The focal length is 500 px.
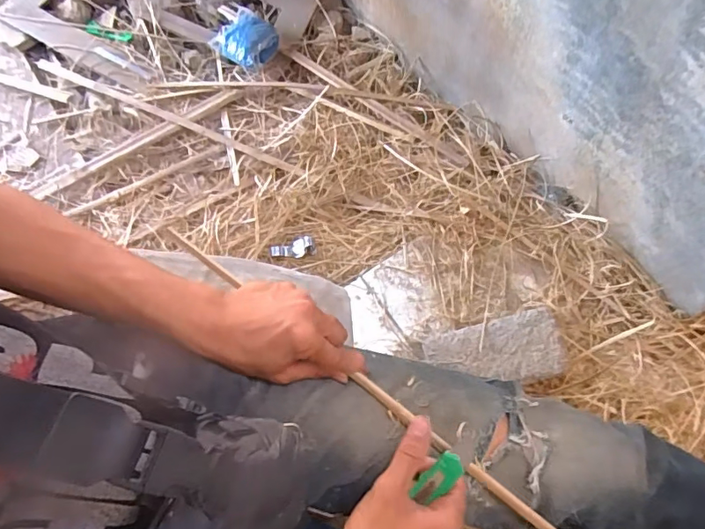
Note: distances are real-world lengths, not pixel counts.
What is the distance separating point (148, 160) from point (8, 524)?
75.9cm

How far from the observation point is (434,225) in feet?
2.899

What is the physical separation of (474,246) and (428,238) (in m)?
0.082

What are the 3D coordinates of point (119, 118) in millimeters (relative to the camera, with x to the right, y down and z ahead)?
(-469, -295, 991)

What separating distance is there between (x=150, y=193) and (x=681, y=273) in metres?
0.904

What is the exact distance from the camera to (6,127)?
3.211 ft

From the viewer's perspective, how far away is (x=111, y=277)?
41.7cm

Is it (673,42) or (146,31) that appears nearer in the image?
(673,42)

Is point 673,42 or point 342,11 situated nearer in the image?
point 673,42

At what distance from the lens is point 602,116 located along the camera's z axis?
0.698 meters

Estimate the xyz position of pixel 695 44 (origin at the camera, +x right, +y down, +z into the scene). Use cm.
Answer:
(37.4, -24.0, 52.9)

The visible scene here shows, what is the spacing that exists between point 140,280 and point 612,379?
677 mm

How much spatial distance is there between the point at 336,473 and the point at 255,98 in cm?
80.0

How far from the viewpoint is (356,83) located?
1.043 meters

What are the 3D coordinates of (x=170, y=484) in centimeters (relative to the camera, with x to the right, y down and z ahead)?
(-9.6, 11.6, 26.8)

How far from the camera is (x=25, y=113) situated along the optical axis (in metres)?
0.985

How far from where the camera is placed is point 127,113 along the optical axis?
99.0 cm

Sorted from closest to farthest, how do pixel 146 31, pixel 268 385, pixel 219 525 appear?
pixel 219 525 < pixel 268 385 < pixel 146 31

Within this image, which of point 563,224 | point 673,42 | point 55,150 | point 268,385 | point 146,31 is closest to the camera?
point 268,385

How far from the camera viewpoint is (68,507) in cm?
34.0

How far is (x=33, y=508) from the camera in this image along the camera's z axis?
1.073 ft

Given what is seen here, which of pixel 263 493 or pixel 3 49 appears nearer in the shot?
pixel 263 493

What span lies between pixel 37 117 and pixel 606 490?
111.8cm
